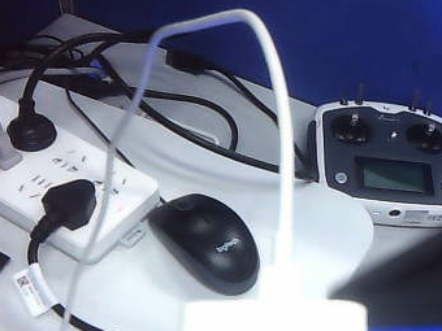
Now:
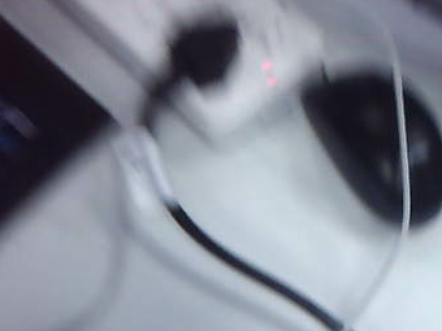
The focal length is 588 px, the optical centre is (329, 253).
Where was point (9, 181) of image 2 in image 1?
out of view
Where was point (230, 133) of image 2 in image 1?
[100, 255]
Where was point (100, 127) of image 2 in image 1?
[3, 268]
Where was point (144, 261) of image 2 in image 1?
out of view
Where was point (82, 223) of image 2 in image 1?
out of view
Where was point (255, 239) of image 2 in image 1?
[127, 323]
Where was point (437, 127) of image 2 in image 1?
[242, 225]
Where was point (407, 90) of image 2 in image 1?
[217, 205]
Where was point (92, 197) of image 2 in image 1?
[3, 317]
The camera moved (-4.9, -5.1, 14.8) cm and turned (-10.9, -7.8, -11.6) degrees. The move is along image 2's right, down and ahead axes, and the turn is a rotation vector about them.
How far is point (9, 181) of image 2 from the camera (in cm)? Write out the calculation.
In image 1: out of view, so can't triangulate
Depth ≈ 29.0 cm
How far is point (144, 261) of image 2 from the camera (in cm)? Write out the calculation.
In image 1: out of view, so can't triangulate
Depth ≈ 29.6 cm
